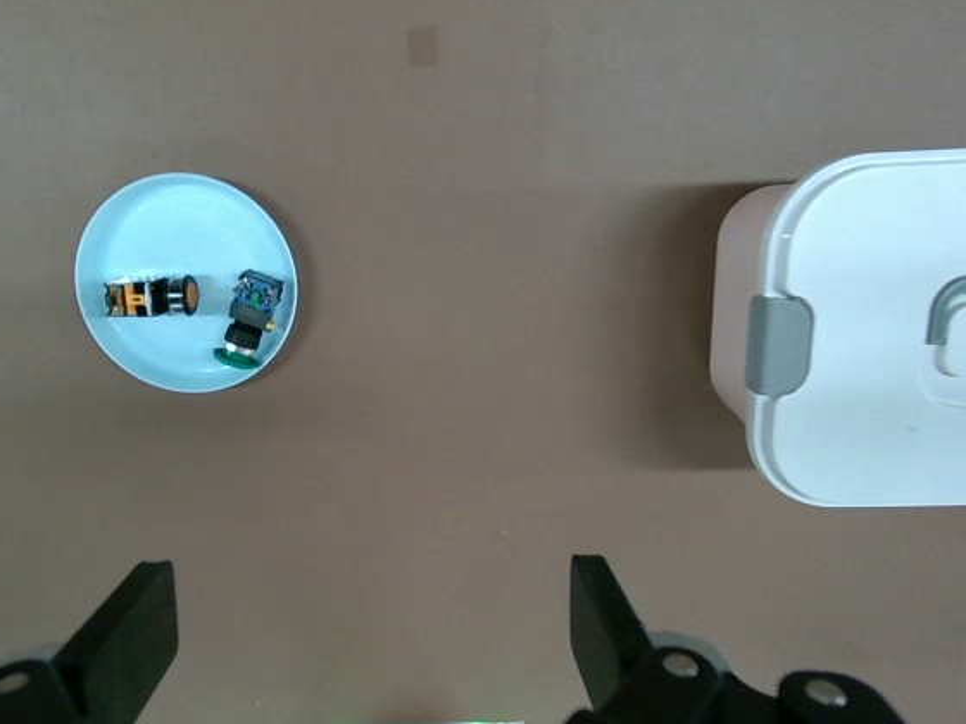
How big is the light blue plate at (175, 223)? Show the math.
Physical size ≈ 18.4 cm
Edge pixels: (75, 282), (295, 282)
Apparent size = 295 − 75 = 220 px
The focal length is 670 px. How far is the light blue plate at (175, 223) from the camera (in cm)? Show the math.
Depth = focal length × physical size / apparent size = 670 × 18.4 / 220 = 56.0 cm
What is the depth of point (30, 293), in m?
0.573
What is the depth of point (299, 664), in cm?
65.0
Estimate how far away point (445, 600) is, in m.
0.634
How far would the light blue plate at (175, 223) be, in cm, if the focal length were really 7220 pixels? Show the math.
Depth = focal length × physical size / apparent size = 7220 × 18.4 / 220 = 603.9 cm
